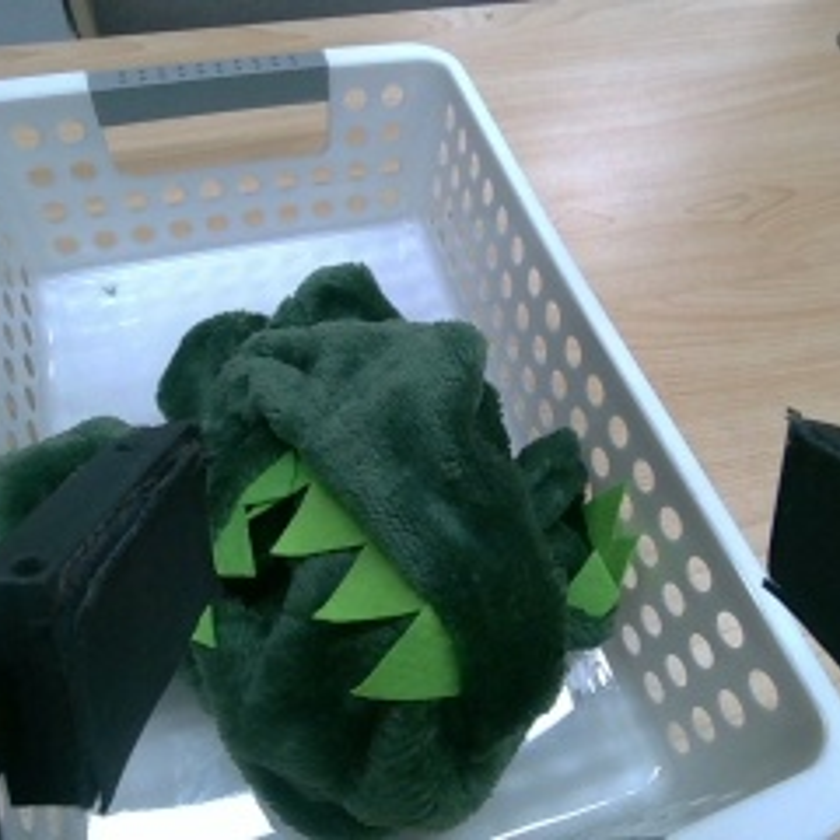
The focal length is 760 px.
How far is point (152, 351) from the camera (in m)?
0.275
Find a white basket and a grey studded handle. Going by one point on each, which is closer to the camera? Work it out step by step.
White basket: at (82, 253), depth ≈ 28.7 cm
Grey studded handle: at (169, 92), depth ≈ 25.1 cm
Depths: 25.1 < 28.7
Closer to the camera: grey studded handle
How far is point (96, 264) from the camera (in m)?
0.292
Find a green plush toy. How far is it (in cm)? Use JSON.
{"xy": [421, 558], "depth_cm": 13.4}
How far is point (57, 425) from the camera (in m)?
0.256
